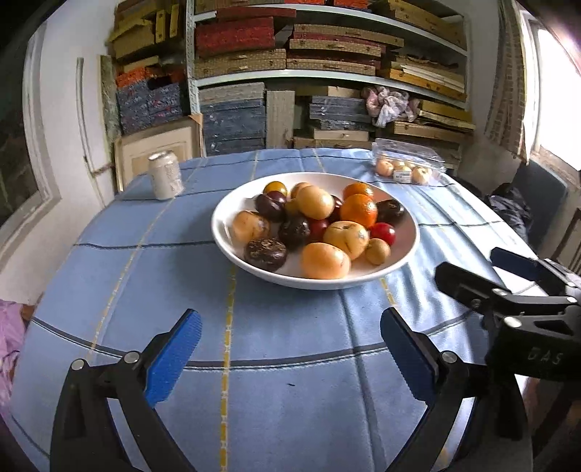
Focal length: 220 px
Input: The blue cloth at (291, 399) and the spot at pixel (356, 131): distance? Measure in inches.
Output: Close to 55.6 inches.
Input: The spot at pixel (104, 287) and the white bowl at (403, 254): distance? Measure in inches.
Output: Close to 14.1 inches.
Input: The spot at pixel (311, 231) and the spot at pixel (457, 322): distance? Measure in inches.
Output: Close to 7.4 inches.
Input: The spot at pixel (154, 236) and the spot at pixel (433, 397): distance? Measure in inches.
Output: Close to 14.0 inches.
Input: ok so the blue cloth at (291, 399) and the white bowl at (403, 254), which one is further away from the camera in this shot
Output: The white bowl is farther.
Input: please estimate depth for the spot at pixel (347, 129)
Measure in inches.
Output: Its depth is about 47.5 inches.
Input: i need the depth for the spot at pixel (356, 131)
Measure in inches.
Output: The camera is 47.7 inches from the spot at pixel (356, 131).
Input: If I'm looking through this camera, how far away is the spot at pixel (311, 231)? Measure in inches.
Output: 9.4 inches.
